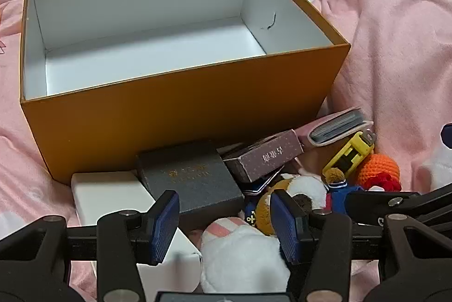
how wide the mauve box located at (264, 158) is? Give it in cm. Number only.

2.8

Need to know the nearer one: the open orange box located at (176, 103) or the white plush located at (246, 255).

white plush

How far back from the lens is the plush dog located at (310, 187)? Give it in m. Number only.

0.255

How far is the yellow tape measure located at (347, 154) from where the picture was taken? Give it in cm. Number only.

27.8

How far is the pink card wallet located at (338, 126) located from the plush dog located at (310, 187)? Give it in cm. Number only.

6.9

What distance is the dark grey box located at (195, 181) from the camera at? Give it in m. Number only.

0.285

